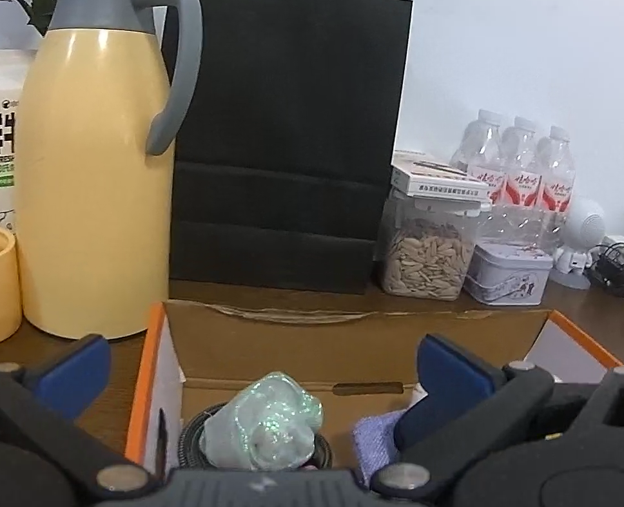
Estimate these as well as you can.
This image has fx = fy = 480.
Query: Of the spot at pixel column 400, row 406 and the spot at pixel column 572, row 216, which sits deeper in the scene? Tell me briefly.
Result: Probably the spot at pixel column 572, row 216.
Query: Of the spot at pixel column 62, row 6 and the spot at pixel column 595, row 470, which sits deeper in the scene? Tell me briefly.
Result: Probably the spot at pixel column 62, row 6.
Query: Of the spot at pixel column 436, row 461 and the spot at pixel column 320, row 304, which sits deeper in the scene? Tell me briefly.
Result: Probably the spot at pixel column 320, row 304.
